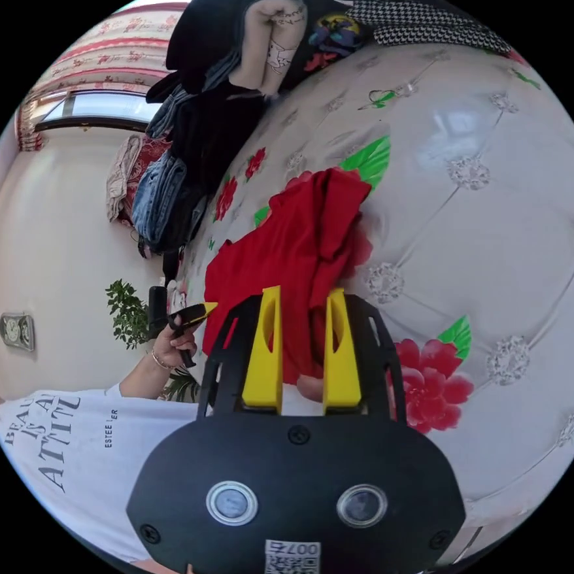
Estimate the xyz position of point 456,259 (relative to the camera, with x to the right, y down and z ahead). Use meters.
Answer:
(0.123, -0.021, 0.098)

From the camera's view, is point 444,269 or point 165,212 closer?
point 444,269

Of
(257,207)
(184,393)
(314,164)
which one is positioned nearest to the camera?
(314,164)

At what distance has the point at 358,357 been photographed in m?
0.07

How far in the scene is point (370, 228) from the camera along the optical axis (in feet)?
0.51

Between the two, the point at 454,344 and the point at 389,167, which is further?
the point at 389,167

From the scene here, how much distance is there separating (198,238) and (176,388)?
1322 millimetres

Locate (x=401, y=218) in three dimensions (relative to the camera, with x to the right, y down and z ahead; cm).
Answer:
(9.7, -5.9, 13.3)

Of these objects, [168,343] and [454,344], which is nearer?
[454,344]

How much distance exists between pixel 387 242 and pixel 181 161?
69.1 centimetres

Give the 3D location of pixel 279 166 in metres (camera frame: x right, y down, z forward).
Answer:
(-0.015, -0.218, 0.292)

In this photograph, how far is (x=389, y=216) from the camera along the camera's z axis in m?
0.14

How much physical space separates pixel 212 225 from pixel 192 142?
0.957 ft

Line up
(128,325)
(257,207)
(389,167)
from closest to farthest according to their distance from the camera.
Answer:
(389,167)
(257,207)
(128,325)

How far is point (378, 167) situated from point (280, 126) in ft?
1.02

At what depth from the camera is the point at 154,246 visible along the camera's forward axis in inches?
25.47

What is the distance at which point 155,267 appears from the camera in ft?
4.62

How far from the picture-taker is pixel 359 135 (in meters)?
0.17

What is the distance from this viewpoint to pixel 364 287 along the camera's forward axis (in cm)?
15.6

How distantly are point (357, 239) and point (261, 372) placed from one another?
0.15 m

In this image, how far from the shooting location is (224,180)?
1.814 feet

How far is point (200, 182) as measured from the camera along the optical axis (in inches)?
23.00

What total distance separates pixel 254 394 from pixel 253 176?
42.5 cm
